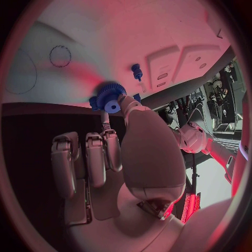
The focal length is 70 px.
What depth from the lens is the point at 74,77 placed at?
7.1cm

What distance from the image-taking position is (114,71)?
9.3cm

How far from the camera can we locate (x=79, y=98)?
0.390ft

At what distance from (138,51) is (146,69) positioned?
0.134 ft

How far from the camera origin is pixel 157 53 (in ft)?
0.238

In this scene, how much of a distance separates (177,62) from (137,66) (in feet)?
0.256

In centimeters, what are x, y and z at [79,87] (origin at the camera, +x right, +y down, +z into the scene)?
(-7.1, -4.9, 9.5)

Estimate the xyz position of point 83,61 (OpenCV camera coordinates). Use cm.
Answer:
(-4.5, -5.8, 5.9)

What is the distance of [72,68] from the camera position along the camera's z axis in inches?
2.31

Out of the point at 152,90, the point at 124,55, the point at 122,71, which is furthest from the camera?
the point at 152,90

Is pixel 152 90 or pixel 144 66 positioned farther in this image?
pixel 152 90

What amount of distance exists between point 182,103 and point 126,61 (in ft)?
2.706

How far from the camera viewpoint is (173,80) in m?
0.147

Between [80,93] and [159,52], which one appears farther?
[80,93]

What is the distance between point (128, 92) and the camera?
0.174 metres

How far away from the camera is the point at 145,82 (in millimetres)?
148

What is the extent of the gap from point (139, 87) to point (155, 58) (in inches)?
3.44
